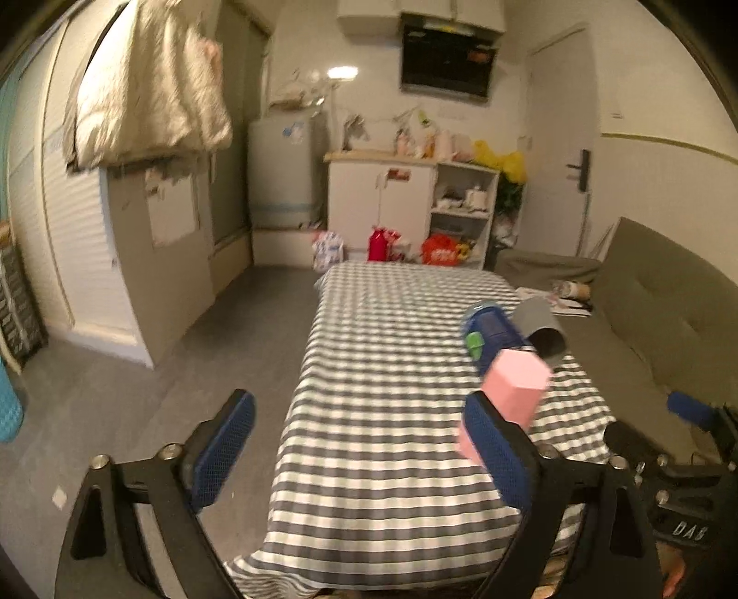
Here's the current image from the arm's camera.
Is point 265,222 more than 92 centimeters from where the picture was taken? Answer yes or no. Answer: Yes
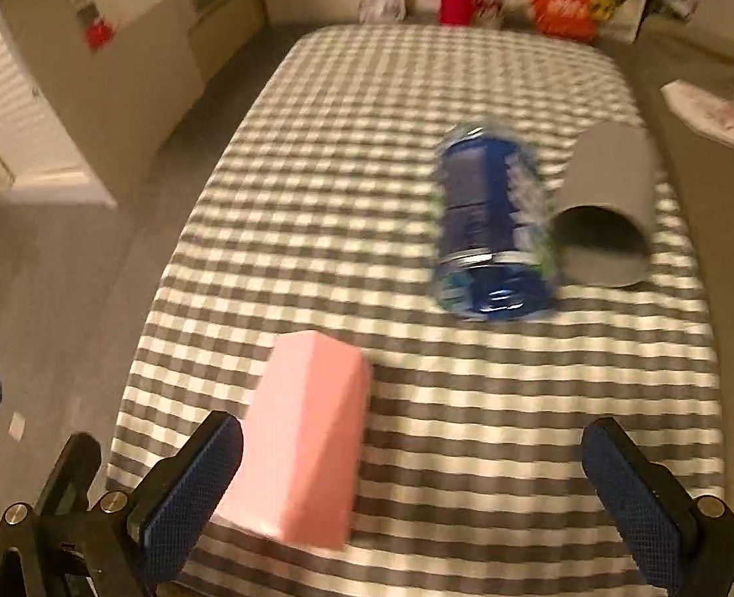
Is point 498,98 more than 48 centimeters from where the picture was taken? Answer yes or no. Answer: No
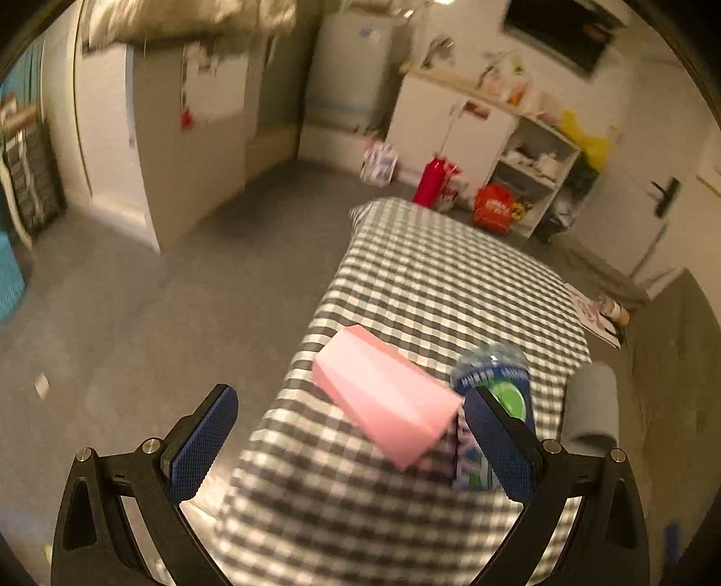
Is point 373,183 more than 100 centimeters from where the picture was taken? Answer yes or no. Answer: Yes
